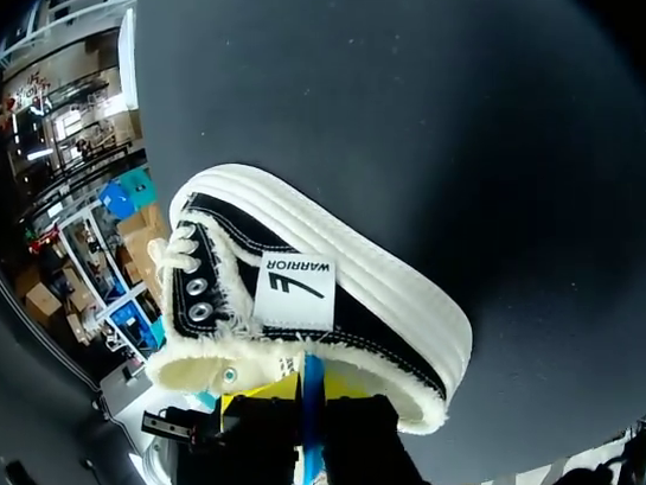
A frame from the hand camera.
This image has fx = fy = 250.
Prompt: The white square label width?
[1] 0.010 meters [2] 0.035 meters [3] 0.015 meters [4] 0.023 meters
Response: [2] 0.035 meters

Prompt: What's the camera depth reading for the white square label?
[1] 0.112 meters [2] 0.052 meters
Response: [1] 0.112 meters

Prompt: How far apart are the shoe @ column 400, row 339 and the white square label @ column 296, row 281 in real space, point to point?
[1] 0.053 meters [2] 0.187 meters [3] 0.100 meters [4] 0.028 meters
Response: [1] 0.053 meters

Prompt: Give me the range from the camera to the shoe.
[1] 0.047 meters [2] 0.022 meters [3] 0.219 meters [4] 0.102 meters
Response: [4] 0.102 meters

